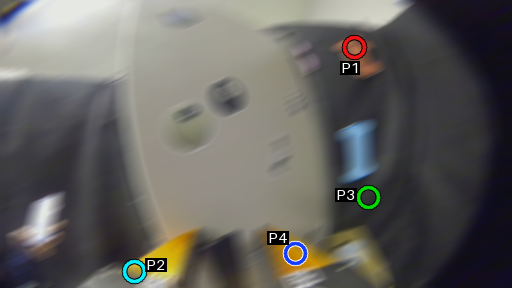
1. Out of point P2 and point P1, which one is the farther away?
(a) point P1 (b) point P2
(a) point P1
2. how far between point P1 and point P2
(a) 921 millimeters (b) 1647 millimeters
(a) 921 millimeters
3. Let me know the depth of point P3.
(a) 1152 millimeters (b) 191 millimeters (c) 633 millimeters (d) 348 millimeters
(c) 633 millimeters
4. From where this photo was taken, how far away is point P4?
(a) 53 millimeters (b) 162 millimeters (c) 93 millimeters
(c) 93 millimeters
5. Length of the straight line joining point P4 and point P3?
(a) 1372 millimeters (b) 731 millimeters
(b) 731 millimeters
